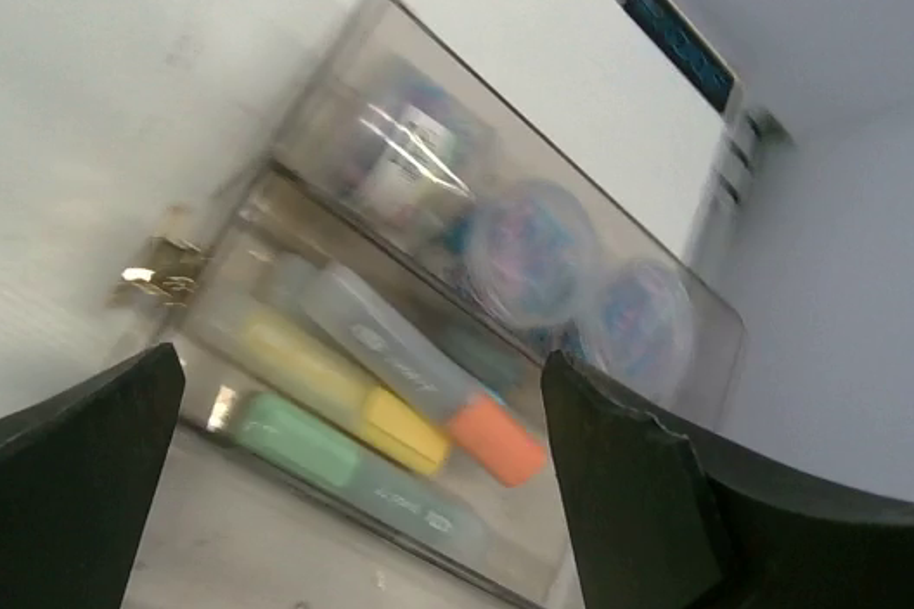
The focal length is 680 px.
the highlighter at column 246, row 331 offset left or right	left: 0.046 metres
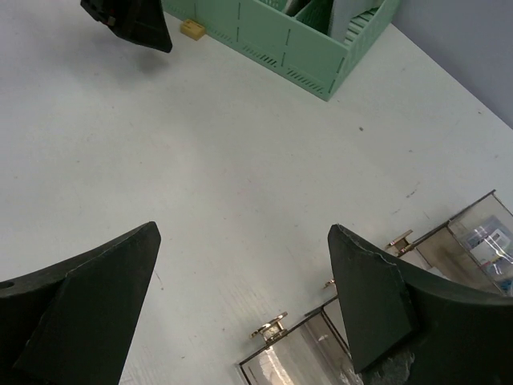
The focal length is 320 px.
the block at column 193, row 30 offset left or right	left: 0.093 metres
